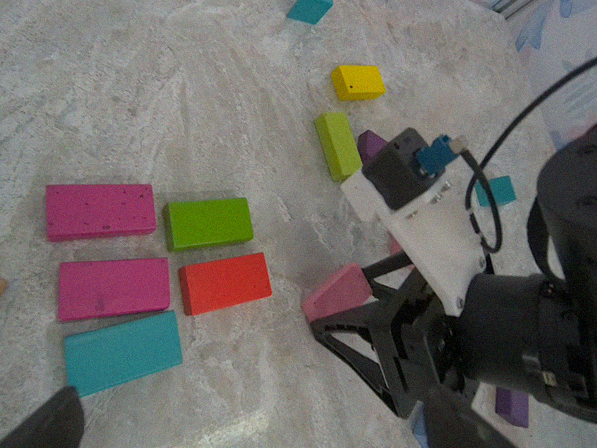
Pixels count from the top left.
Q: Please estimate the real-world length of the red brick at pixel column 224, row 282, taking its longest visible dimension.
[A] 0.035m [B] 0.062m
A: [B] 0.062m
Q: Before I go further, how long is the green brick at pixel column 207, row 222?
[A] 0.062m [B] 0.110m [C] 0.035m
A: [A] 0.062m
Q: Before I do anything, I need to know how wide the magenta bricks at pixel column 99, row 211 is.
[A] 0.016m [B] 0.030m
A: [B] 0.030m
